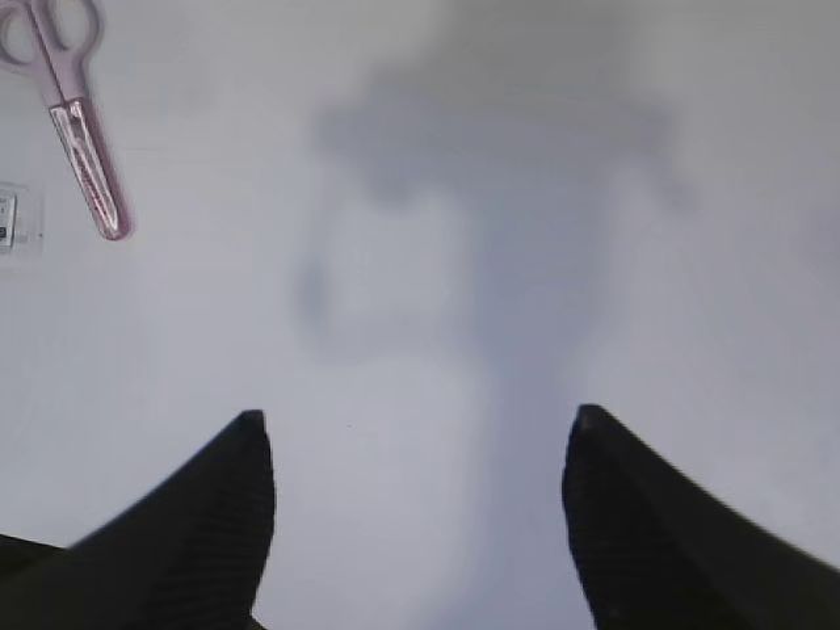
the scissors along-axis distance ahead of gripper ... 23.4 centimeters.
left-right and up-down from the gripper's centerline to the scissors ... Left by 16.8 centimeters, up by 4.2 centimeters.
